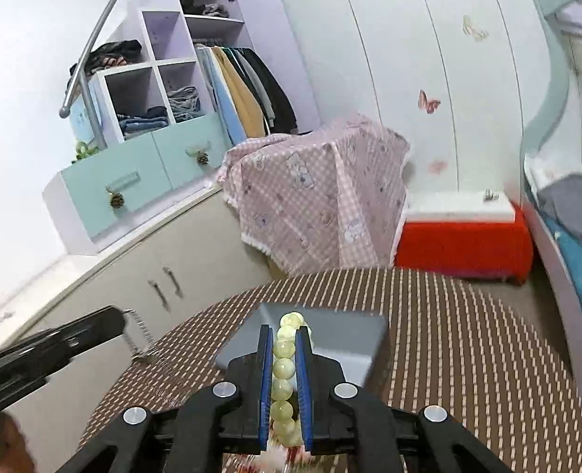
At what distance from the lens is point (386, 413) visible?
2.48 inches

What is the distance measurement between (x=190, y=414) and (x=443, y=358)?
0.270m

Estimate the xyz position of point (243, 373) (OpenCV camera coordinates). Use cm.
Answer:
(-1.5, 4.2, 8.2)

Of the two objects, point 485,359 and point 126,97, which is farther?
point 126,97

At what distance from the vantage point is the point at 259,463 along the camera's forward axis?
7.30 inches

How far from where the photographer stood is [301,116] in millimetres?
1528

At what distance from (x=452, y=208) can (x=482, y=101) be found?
1.953ft

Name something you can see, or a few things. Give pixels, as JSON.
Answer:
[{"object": "thin silver chain", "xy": [136, 337]}, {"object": "pale green bead bracelet", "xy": [283, 370]}]

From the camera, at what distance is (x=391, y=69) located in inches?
49.74

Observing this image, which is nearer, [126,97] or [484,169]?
[126,97]

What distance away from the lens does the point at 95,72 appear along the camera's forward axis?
747mm

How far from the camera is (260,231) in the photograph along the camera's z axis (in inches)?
46.72

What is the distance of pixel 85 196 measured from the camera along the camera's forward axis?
2.381 feet

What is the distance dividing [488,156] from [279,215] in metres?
1.134

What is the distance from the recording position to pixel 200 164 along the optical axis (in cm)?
111.7

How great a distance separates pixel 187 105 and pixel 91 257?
75.0cm

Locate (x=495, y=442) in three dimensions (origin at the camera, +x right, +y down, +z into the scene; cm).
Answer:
(17.1, 16.0, 14.7)
